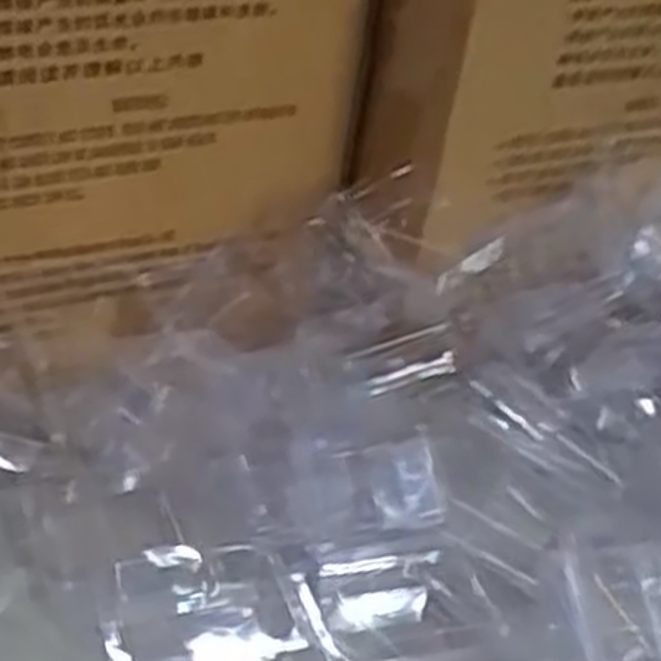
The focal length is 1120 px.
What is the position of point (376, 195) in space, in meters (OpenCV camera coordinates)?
(0.024, -0.074, 0.643)

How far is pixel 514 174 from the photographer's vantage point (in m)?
0.68

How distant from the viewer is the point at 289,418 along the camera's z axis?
0.60m

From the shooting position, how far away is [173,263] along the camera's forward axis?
660mm

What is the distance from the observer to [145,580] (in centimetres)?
50.8

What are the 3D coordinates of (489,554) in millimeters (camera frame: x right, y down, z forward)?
(76, 108, 550)

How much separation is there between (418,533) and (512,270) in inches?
6.28

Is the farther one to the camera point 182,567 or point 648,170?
point 648,170

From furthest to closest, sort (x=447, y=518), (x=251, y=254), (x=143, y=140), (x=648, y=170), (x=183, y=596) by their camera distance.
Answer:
(x=648, y=170), (x=251, y=254), (x=143, y=140), (x=447, y=518), (x=183, y=596)

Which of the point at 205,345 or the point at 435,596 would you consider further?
the point at 205,345

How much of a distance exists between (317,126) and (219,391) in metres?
0.17

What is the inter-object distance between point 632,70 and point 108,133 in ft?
1.01

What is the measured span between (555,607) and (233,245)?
27.8cm

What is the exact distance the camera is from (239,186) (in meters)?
0.66

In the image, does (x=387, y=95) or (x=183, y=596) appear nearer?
(x=183, y=596)

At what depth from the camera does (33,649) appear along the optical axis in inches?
18.95

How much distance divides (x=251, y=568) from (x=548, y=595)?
5.50 inches

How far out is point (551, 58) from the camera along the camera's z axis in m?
0.65

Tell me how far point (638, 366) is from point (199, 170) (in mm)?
268

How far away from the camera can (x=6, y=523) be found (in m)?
0.55

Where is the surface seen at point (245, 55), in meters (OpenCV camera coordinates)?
(-0.047, -0.149, 0.625)

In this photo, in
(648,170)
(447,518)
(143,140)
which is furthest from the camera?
(648,170)

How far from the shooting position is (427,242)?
657 millimetres
